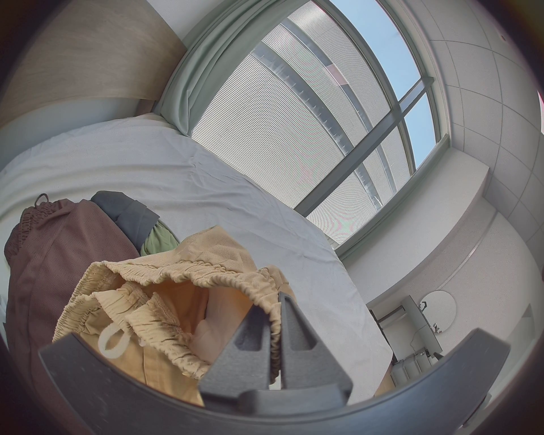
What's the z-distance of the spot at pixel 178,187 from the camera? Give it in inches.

I'd estimate 17.6 in.

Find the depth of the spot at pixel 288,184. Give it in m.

Looks like 1.451 m.

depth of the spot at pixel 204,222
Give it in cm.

The spot at pixel 204,222 sits about 43.5 cm away.

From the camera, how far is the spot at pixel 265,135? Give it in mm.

1100 mm from the camera.

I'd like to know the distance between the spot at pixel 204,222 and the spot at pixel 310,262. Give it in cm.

Around 60.8 cm.

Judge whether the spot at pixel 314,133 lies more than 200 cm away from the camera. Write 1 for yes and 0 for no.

0

